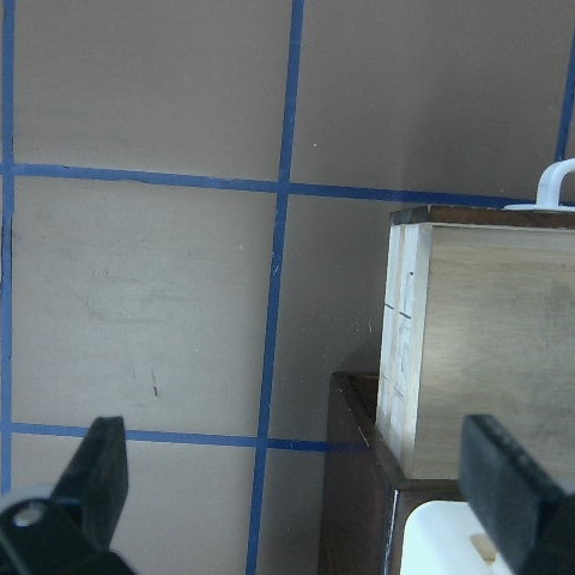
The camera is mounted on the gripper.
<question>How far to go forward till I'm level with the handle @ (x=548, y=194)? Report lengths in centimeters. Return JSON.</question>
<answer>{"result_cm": 19.9}</answer>
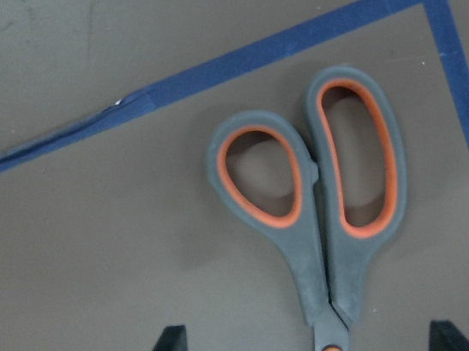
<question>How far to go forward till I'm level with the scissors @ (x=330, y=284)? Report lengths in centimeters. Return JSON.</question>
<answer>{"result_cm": 0.7}</answer>
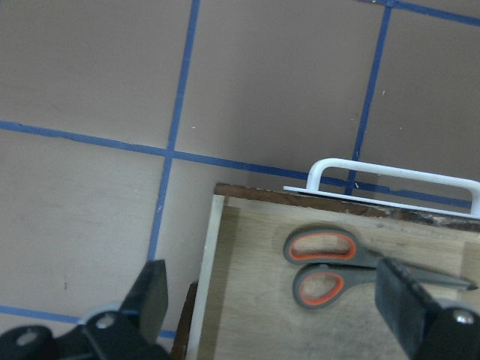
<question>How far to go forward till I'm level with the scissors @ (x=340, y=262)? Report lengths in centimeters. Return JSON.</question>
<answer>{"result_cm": 16.7}</answer>
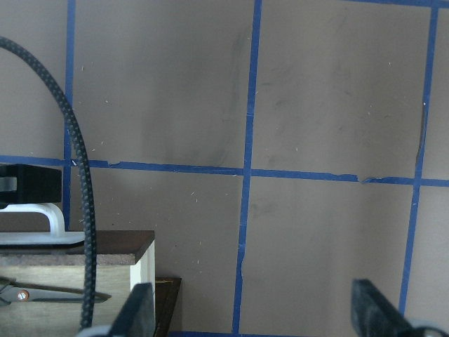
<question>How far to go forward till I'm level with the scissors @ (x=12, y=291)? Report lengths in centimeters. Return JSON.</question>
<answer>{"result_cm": 15.1}</answer>
